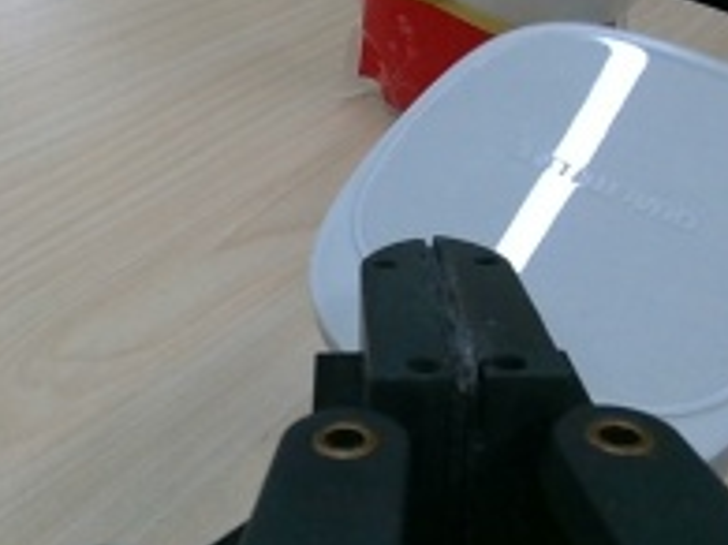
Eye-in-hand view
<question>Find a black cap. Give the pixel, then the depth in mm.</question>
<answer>Black cap not found</answer>
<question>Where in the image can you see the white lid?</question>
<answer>(x=621, y=199)</answer>
